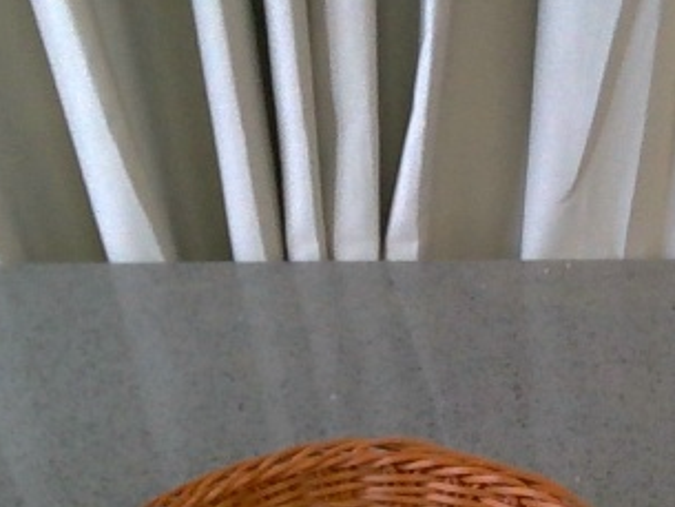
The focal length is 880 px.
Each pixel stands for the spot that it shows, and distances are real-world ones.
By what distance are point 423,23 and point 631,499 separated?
31.4 cm

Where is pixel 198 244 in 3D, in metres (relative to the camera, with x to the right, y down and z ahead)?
(-0.106, -0.005, 0.713)

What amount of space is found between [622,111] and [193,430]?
1.081ft

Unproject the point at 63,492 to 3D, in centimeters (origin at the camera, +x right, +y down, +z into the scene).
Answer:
(-14.1, 12.5, 47.2)

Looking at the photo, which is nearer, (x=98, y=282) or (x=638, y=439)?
(x=638, y=439)

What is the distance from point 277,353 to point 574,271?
8.67 inches

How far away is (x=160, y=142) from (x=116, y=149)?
0.04 meters

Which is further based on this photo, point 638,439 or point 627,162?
point 627,162

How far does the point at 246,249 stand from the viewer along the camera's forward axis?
68.0 cm

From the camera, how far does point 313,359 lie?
55.6 centimetres

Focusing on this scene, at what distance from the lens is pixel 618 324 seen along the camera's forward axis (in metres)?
0.56

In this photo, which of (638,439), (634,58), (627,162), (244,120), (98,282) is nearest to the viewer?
(638,439)

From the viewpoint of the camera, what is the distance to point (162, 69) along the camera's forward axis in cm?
65.2

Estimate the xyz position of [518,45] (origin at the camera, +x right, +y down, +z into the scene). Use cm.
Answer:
(11.9, -13.6, 58.1)

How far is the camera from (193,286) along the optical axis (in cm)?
65.3

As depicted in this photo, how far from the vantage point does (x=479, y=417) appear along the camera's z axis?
19.08 inches

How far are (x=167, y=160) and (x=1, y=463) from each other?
0.27m

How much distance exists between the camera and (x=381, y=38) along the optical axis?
1.947ft

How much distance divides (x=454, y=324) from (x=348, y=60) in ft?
0.60

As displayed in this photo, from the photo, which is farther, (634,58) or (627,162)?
(627,162)

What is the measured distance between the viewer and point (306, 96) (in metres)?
0.61

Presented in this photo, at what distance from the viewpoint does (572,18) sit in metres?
0.53

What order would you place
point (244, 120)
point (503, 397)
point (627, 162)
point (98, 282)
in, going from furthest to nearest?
1. point (98, 282)
2. point (244, 120)
3. point (627, 162)
4. point (503, 397)
